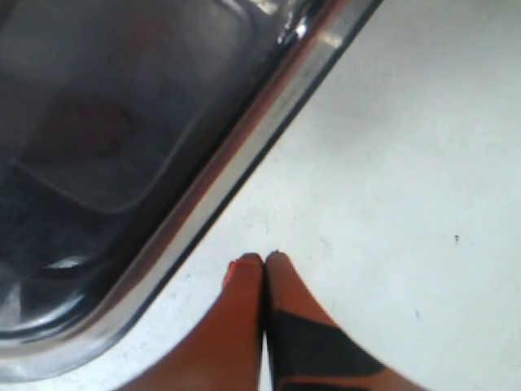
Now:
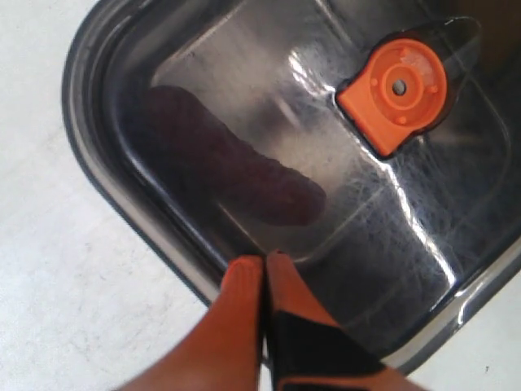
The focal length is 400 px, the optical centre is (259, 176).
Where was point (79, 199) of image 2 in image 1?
out of view
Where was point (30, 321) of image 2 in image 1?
out of view
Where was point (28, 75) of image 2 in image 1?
out of view
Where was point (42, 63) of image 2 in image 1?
out of view
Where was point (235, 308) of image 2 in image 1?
on the gripper
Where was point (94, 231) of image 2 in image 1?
out of view
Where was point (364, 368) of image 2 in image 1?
on the gripper
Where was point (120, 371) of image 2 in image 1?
out of view
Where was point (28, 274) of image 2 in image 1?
out of view
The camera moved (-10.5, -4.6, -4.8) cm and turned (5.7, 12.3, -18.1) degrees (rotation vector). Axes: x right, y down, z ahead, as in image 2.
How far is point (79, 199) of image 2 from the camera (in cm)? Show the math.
Same point in image 1: out of view, so can't triangulate
Depth by eye ≈ 17.8 cm
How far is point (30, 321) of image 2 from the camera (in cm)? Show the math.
Same point in image 1: out of view, so can't triangulate
Depth by eye ≈ 17.9 cm
